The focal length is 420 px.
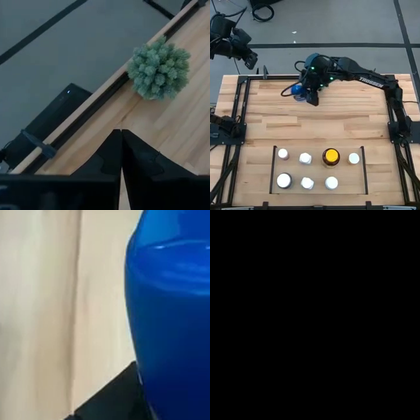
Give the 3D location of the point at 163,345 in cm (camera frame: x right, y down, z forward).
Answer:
(1.0, 0.5, 7.1)

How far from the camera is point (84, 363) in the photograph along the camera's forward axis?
41.9 centimetres

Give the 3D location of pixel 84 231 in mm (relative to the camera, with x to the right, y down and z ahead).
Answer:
(-20, -93, 475)

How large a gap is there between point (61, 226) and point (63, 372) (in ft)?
0.550

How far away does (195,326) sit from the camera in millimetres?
67

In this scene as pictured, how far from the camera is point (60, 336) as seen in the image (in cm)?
43.7

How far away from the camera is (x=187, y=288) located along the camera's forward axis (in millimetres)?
66

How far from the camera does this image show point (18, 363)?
17.23 inches

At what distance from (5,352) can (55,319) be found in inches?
2.27

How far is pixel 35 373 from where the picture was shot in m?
0.429

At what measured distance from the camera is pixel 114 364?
1.346 feet

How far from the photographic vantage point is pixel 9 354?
0.444m

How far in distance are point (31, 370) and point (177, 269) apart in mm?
376

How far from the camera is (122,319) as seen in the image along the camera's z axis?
425 millimetres

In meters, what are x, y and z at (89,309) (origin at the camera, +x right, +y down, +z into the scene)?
(-0.013, -0.006, 0.439)

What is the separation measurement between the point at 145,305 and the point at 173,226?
0.016 metres
